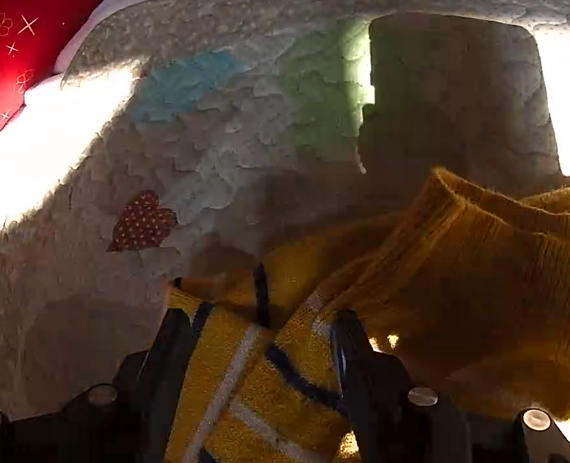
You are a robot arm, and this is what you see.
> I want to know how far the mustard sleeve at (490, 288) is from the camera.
Approximately 115 mm
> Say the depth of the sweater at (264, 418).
Approximately 117 mm
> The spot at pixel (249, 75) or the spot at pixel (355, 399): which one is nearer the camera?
The spot at pixel (355, 399)
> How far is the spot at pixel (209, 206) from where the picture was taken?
Approximately 208 mm
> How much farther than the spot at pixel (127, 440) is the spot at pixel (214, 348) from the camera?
Approximately 77 mm
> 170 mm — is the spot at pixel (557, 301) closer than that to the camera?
Yes
